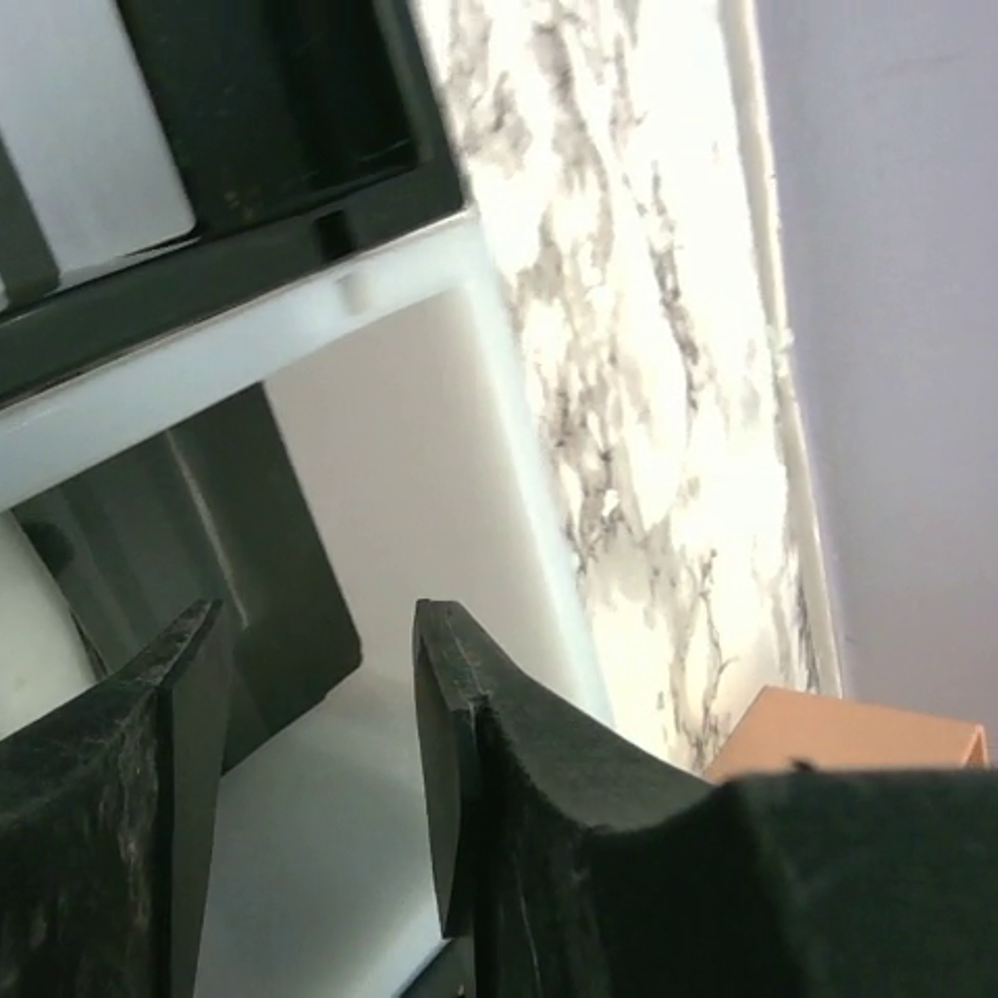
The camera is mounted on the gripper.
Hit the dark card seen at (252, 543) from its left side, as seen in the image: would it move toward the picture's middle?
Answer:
Yes
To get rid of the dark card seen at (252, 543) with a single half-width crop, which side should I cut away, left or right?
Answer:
Left
